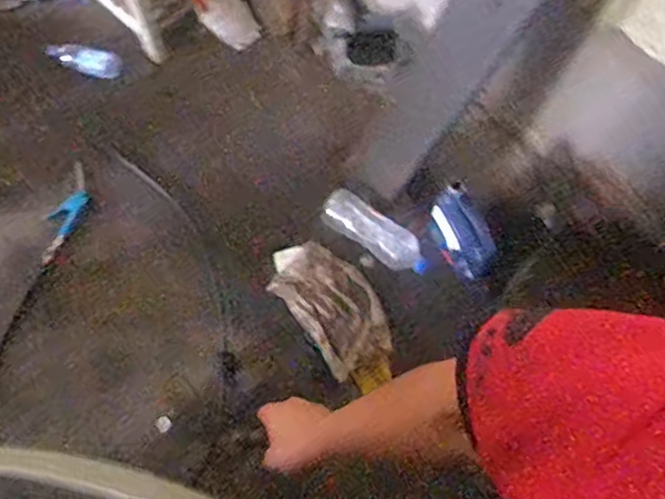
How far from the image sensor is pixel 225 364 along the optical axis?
5.348 feet

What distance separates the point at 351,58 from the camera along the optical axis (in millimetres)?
1787

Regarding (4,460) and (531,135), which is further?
(531,135)

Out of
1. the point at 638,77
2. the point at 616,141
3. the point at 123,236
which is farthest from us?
the point at 123,236

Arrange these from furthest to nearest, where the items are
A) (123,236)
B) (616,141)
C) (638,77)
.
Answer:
1. (123,236)
2. (616,141)
3. (638,77)

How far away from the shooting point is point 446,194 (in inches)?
60.41

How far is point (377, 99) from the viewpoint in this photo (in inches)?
76.55

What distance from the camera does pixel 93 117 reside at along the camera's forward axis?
6.334 ft

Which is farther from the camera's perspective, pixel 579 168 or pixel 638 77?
pixel 579 168

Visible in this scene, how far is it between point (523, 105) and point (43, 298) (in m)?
1.343

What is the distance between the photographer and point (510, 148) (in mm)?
1751

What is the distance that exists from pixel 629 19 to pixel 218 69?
1105 millimetres

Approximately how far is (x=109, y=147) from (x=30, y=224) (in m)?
0.314

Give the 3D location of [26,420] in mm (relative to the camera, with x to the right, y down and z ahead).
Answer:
(-725, 404, 1547)

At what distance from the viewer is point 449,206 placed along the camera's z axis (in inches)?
61.27

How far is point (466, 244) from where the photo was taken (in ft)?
5.209

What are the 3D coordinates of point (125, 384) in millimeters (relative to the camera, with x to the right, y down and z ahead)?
(-505, 328, 1591)

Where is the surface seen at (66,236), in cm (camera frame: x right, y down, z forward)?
(-72.1, -3.5, 177.1)

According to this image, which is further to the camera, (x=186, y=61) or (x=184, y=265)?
(x=186, y=61)

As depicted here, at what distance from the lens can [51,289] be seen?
1739 mm

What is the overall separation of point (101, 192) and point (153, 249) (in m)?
0.259

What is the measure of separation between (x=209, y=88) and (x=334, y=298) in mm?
763

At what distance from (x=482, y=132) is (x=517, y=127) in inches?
3.83
